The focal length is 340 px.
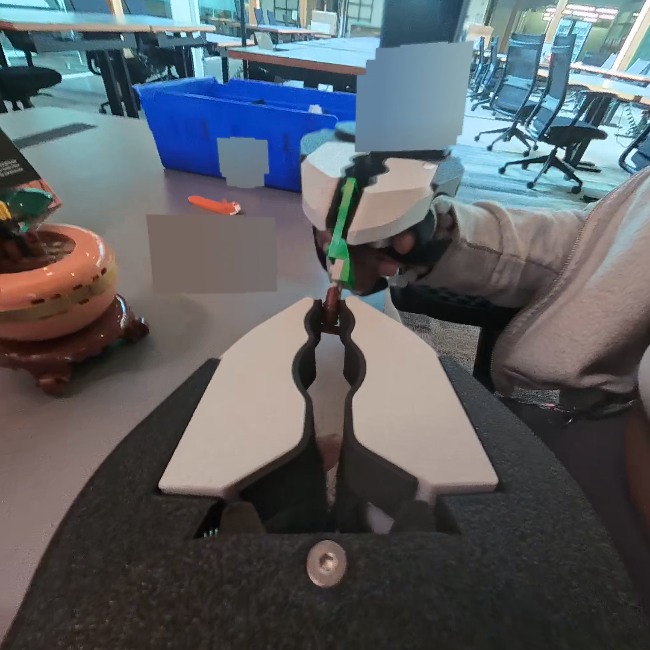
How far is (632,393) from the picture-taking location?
0.293 metres

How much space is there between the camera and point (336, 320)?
0.130 m

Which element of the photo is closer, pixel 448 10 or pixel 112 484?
pixel 112 484

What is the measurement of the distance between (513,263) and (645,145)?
2.785 meters

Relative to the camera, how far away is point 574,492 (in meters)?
0.062

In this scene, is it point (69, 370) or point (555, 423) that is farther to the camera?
point (555, 423)

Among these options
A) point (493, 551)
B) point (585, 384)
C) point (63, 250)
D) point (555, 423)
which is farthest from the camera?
point (555, 423)

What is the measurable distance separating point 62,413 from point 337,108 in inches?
23.83

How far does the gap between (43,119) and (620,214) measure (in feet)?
3.052

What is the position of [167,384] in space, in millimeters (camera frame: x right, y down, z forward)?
(-101, 38, 222)

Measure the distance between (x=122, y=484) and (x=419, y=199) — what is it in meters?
0.143

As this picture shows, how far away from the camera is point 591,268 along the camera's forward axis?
298 mm

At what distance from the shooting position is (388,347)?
0.098 meters

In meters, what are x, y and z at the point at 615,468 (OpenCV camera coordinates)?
(0.216, 0.106, 0.255)

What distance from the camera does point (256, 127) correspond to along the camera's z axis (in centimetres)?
44.7

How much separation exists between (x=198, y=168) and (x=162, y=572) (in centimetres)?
55.9

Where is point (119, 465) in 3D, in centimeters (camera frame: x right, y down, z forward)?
(-4.1, 2.8, 6.8)

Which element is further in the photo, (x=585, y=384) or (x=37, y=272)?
(x=585, y=384)

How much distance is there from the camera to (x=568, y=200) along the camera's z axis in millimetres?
2780

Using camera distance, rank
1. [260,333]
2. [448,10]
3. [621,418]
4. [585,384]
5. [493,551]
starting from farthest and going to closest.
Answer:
[585,384], [621,418], [448,10], [260,333], [493,551]

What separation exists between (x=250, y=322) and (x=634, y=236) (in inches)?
11.80

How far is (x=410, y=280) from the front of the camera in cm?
32.2

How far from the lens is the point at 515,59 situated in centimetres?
347.0
